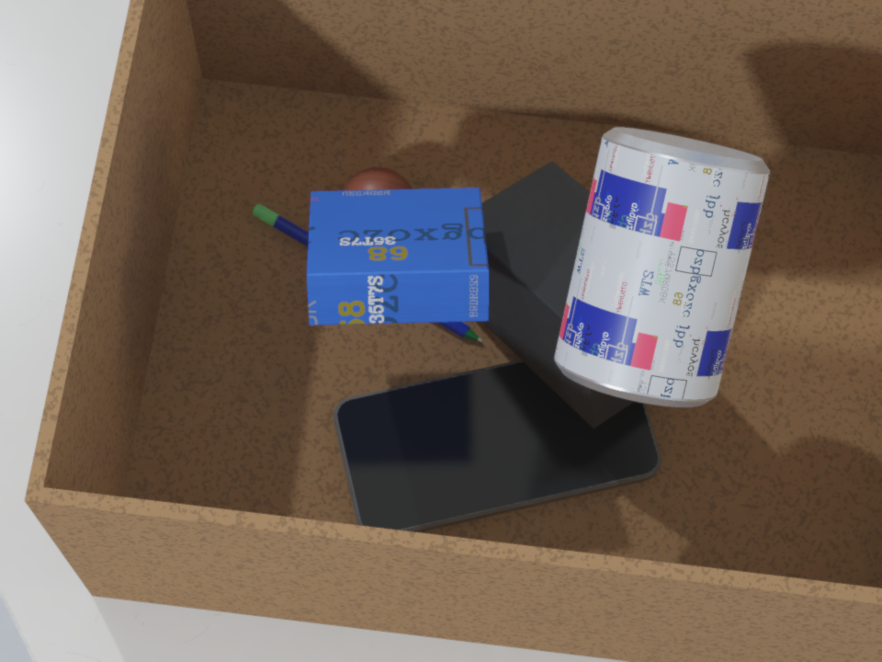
Say which is more distant from the camera: the spot at (535, 162) or the box near (397, 256).
=> The spot at (535, 162) sits farther back.
does the camera sit more than 60 cm from the spot at (767, 40)
Answer yes or no.
=> Yes
What's the distance from my viewpoint to the spot at (772, 554)? Answer in centimeters.
=> Estimated at 91.2 cm.
What is the direct line distance between the box near (397, 256) and the phone near (481, 449)? Answer in centimeters.
=> ~14.1 cm
Okay, the phone near (481, 449) versus the can near (660, 267): which one's closer to the camera?
=> The can is nearer.
Guess how far the spot at (338, 354) is from the lens. Answer in centimeters.
=> Its depth is about 94.7 cm.
